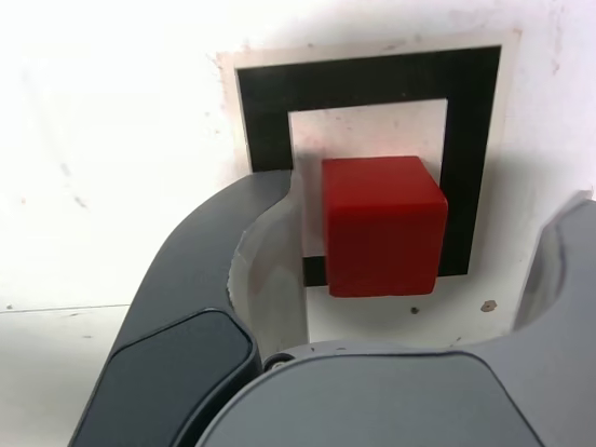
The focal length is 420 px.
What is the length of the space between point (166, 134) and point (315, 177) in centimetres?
6.3

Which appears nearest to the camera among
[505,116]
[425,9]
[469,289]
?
[425,9]

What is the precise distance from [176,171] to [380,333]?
0.445 ft

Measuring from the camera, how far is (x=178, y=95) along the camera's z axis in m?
0.159

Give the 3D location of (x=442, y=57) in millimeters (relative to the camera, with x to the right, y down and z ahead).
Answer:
(53, -61, 153)

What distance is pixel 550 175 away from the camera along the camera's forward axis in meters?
0.180

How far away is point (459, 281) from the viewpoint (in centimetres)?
21.0

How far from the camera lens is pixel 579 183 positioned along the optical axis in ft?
0.596

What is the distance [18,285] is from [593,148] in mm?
271

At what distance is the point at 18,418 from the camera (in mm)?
265

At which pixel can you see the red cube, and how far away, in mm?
(381, 224), 141 mm

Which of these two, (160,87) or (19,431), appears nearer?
(160,87)

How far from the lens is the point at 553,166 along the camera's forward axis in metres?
0.177

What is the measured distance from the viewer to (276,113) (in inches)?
6.45

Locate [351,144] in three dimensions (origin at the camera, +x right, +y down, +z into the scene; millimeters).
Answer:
(22, -32, 171)

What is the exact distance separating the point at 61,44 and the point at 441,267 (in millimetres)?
186

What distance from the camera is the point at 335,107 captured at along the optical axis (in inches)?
6.40

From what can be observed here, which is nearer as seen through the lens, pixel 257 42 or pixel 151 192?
pixel 257 42
